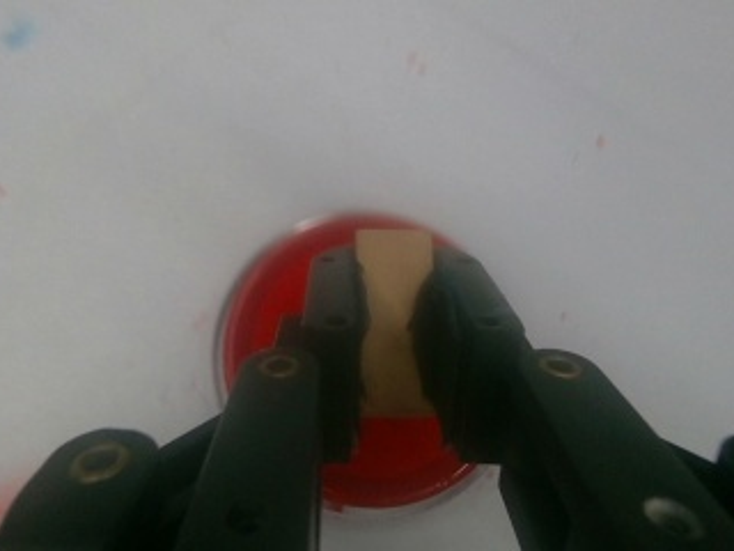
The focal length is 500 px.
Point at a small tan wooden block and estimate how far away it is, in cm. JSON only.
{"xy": [393, 249], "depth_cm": 10.2}
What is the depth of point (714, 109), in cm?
19.4
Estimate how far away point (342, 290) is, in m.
0.09
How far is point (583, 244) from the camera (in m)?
0.16
